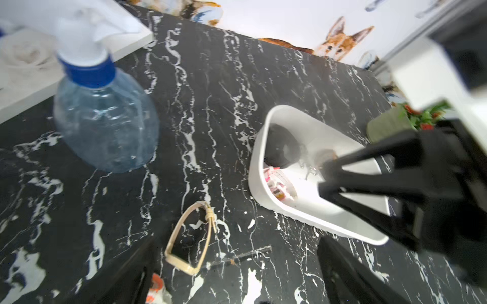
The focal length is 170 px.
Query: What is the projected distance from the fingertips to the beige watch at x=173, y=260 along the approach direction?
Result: About 4.6 cm.
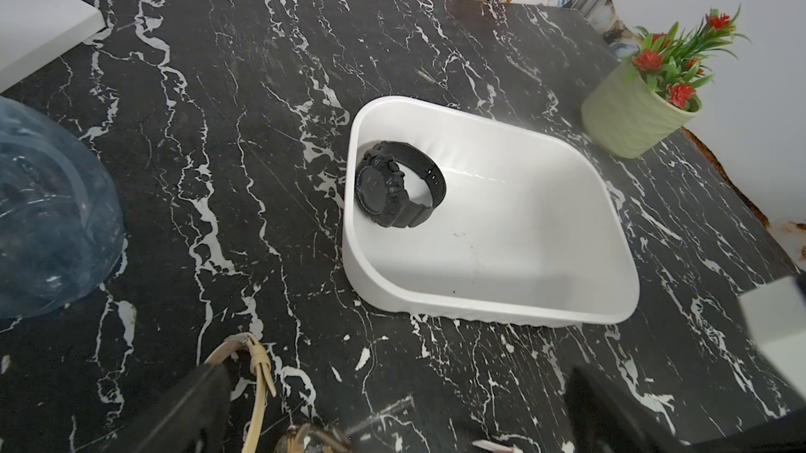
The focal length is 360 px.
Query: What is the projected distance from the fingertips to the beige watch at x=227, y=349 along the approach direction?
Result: About 8.9 cm.
